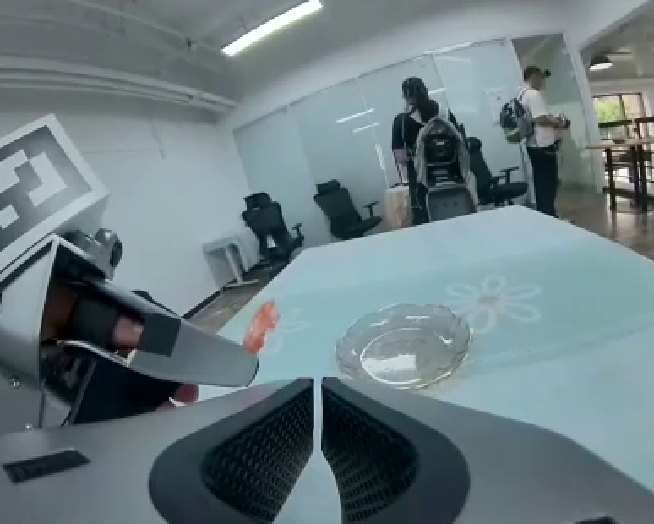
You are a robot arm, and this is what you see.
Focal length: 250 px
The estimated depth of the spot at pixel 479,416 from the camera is 65 millimeters.
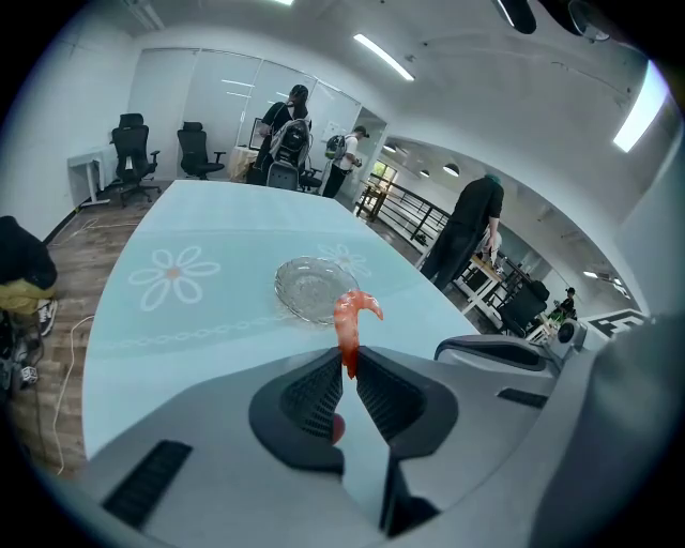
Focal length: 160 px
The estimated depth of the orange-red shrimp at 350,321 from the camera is 113 millimeters.
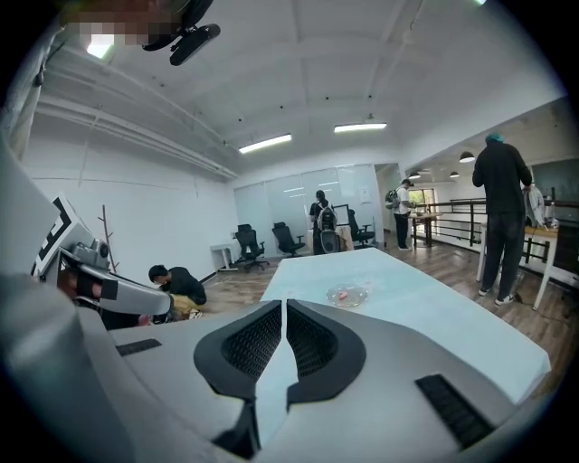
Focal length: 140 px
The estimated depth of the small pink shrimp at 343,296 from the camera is 491 millimeters.
